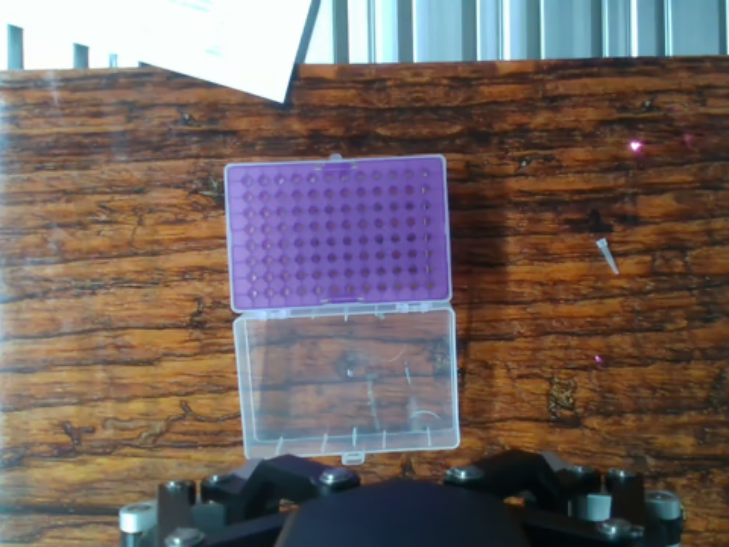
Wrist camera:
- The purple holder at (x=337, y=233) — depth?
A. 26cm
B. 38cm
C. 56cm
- B
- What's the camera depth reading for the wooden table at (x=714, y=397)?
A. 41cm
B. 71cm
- A
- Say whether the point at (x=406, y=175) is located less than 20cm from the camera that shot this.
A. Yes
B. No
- B
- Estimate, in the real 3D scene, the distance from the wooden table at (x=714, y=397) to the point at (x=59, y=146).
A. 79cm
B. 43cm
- B
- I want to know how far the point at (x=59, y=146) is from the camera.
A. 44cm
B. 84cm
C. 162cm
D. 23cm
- A
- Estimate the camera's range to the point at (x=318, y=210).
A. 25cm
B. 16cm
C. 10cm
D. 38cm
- D
